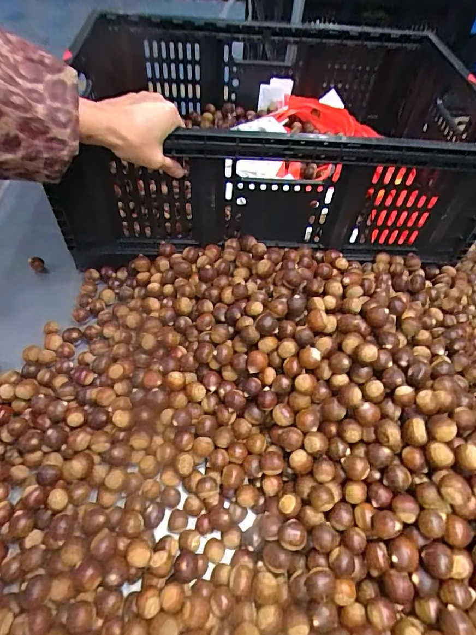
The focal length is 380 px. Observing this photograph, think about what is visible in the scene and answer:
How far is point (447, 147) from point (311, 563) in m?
0.464

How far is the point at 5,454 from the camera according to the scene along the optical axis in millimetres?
403

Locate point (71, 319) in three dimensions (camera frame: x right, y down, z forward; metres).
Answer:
(-0.222, 0.003, 0.509)

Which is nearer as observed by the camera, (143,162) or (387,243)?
(143,162)

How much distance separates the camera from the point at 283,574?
13.55 inches

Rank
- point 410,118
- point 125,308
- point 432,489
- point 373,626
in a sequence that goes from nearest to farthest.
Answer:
point 373,626 < point 432,489 < point 125,308 < point 410,118

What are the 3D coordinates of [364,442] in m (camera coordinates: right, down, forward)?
(0.124, 0.123, 0.376)

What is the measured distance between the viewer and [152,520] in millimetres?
379

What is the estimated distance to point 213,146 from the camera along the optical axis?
0.423m

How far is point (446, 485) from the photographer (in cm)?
31.7

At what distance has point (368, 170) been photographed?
0.467 meters

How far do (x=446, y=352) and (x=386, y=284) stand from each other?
11.5cm

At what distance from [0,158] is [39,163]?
0.095 feet

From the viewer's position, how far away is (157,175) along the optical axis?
1.468 ft

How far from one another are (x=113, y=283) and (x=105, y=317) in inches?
2.11

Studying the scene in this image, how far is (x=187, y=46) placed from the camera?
55.3 cm

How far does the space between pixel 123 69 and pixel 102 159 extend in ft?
1.364

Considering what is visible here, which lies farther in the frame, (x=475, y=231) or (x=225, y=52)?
(x=225, y=52)

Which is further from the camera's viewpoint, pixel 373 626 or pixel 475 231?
pixel 475 231

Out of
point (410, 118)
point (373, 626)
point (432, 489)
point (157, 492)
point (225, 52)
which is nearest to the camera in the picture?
point (373, 626)

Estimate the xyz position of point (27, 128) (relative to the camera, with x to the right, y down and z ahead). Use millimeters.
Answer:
(-168, -150, 304)

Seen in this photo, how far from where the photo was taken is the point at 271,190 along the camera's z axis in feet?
1.615

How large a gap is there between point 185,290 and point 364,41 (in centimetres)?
53.2
